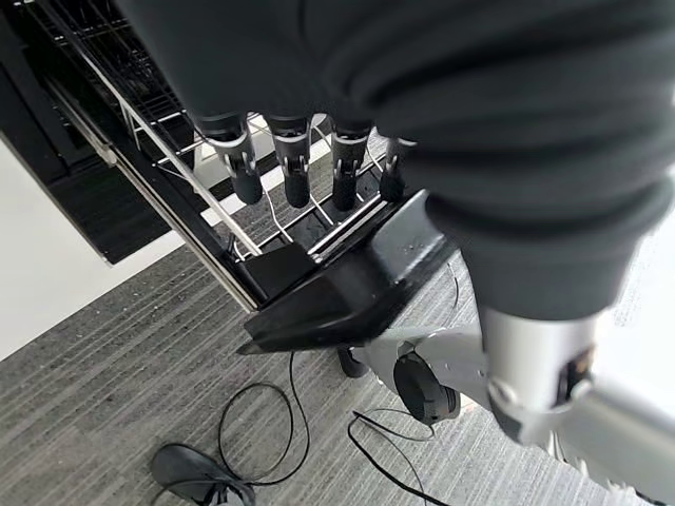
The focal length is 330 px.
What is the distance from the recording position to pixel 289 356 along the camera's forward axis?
0.72m

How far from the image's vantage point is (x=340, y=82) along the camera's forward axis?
0.208 ft

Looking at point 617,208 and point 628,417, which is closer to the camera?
point 617,208

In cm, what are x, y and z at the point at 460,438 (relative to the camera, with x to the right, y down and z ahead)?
(30.8, 43.7, 85.5)

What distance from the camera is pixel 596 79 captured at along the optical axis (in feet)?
0.13

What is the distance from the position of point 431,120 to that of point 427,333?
466 mm

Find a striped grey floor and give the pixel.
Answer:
(128, 358)

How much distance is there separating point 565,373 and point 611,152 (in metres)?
0.07

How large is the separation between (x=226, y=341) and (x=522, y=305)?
68.0 cm

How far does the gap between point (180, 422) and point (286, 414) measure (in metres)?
0.20

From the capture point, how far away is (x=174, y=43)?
0.216 feet

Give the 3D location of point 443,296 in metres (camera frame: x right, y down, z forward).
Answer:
(0.288, 0.074, 0.931)

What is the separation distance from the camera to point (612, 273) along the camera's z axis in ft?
0.20

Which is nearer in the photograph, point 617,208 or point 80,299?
point 617,208

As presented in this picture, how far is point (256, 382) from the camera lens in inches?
26.90

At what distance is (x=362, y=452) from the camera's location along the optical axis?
0.74m

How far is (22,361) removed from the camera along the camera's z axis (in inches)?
21.35

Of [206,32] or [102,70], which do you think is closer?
[206,32]
